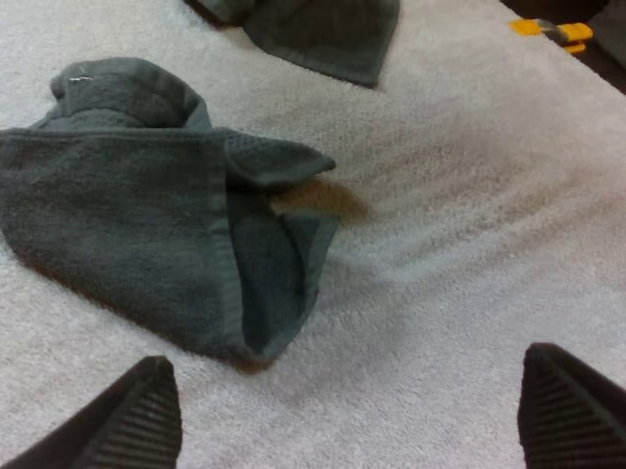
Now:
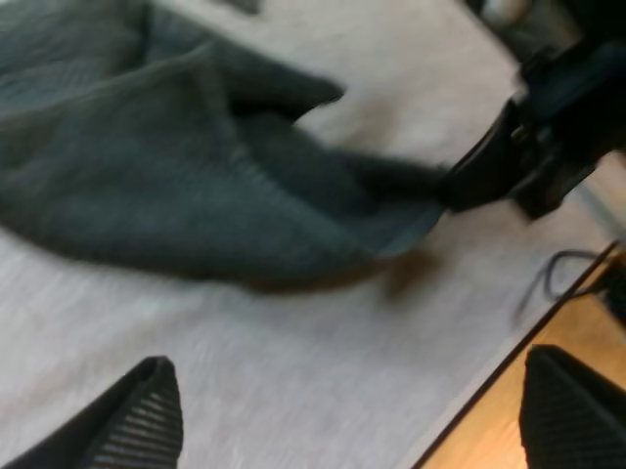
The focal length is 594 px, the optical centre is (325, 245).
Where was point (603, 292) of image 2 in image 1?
out of view
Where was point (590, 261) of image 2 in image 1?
out of view
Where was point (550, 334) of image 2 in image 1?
out of view
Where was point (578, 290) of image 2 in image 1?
out of view
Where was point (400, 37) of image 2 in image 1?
[522, 89]
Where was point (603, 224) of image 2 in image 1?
out of view
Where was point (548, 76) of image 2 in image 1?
out of view
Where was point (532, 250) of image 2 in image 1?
out of view
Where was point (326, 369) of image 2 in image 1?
[445, 389]
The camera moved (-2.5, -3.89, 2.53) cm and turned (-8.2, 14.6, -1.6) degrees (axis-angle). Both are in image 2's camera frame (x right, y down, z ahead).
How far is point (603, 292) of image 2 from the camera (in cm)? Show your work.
In image 1: out of view, so can't triangulate
Estimated depth ≈ 51.1 cm
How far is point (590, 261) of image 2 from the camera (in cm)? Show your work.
In image 1: out of view, so can't triangulate
Estimated depth ≈ 53.4 cm
